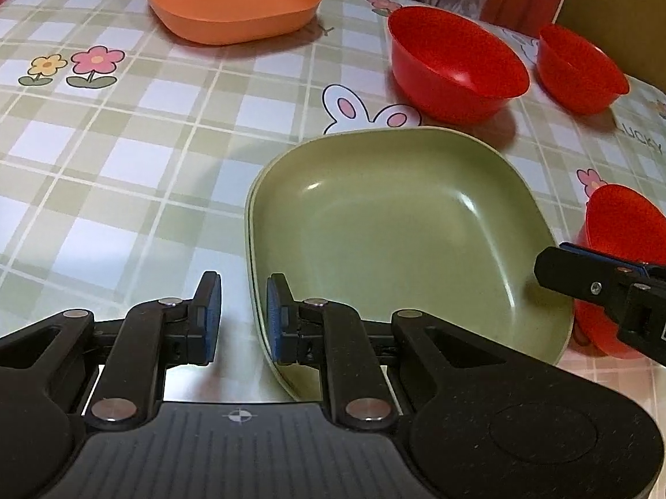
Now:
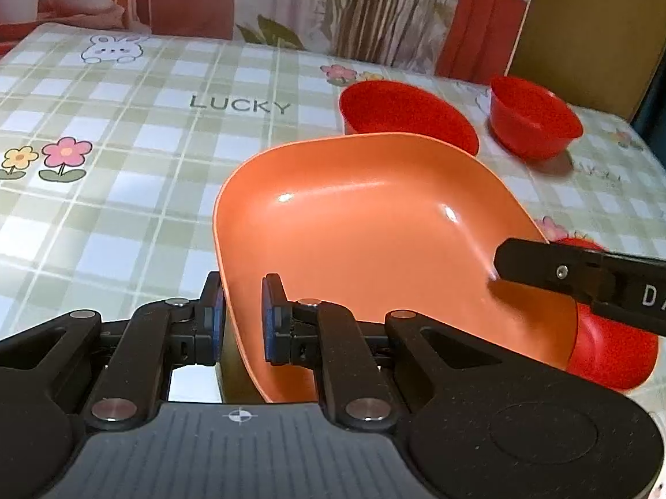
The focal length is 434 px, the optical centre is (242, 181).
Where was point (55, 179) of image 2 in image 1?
[84, 85]
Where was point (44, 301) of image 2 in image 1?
[62, 206]
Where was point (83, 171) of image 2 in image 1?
[113, 78]
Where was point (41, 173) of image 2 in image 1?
[69, 79]
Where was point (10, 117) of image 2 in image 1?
[40, 28]
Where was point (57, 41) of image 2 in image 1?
out of view
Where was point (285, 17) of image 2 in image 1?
out of view
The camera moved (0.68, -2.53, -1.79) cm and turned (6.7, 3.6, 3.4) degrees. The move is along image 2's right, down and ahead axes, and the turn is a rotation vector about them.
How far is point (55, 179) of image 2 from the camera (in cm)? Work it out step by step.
Match in image 1: (84, 85)
Lens distortion: too large to triangulate
Depth ≈ 30.5 cm
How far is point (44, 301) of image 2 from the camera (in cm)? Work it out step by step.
Match in image 1: (62, 206)
Lens distortion: too large to triangulate
Depth ≈ 23.0 cm
